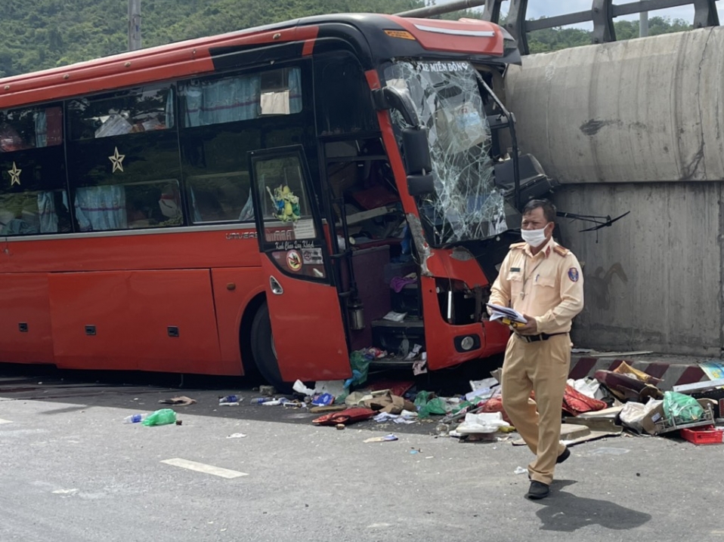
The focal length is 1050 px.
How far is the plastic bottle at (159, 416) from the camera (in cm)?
932.8
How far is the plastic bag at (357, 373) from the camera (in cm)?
967.2
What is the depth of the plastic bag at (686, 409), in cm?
768.0
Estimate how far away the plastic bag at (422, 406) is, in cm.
928.1
